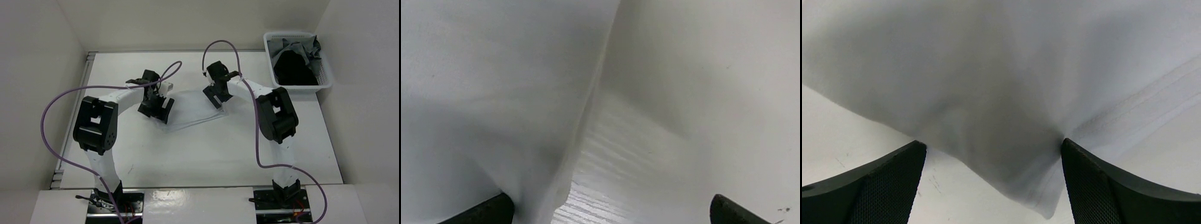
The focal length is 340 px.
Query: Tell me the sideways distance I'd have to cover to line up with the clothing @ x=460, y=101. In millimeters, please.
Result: 56 millimeters to the left
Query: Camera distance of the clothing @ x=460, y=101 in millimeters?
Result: About 128 millimeters
